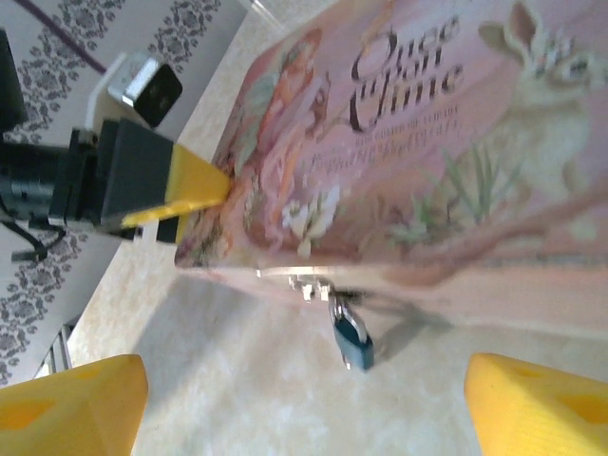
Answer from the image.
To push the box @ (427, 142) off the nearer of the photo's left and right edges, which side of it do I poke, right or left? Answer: left
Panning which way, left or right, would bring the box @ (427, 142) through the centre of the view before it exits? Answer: right
